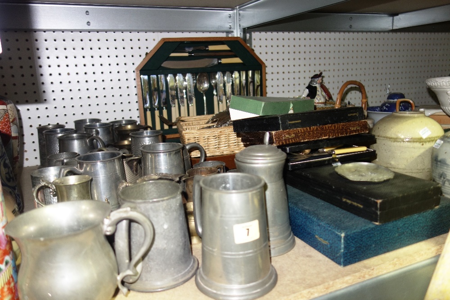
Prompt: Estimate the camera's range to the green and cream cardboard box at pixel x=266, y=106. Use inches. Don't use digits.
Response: thirty-seven inches

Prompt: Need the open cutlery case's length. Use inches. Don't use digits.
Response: fourteen inches

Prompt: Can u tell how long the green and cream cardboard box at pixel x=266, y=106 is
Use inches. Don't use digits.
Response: seven inches

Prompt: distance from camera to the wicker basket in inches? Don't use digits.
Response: forty-three inches

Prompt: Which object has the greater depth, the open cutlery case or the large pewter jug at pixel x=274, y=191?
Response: the open cutlery case

